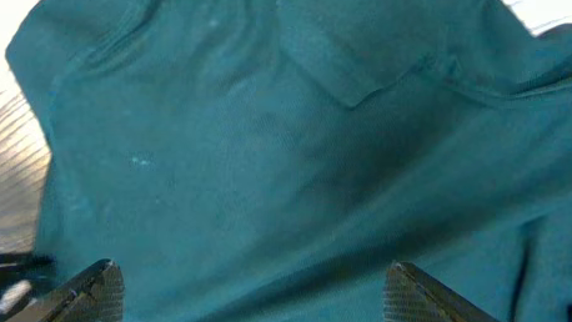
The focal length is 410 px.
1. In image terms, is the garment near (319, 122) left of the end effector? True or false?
false
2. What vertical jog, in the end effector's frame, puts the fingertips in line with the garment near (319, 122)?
down: 3.6 centimeters
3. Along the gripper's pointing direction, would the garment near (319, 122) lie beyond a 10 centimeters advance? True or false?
true
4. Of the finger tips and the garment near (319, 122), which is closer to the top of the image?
the garment near (319, 122)
